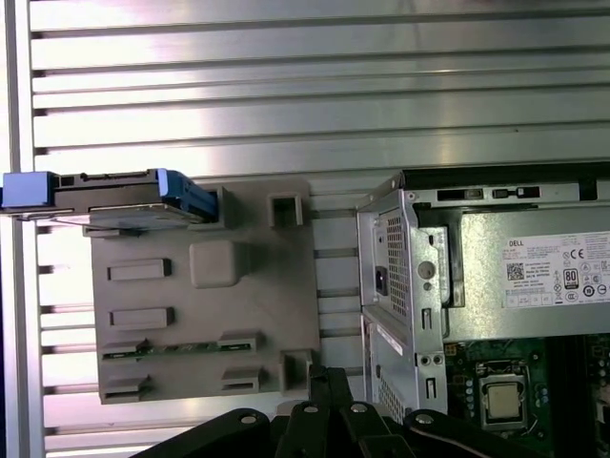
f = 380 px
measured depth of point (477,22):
392 mm
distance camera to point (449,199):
215 mm
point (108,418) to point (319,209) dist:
295 mm
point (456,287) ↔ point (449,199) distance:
50 mm
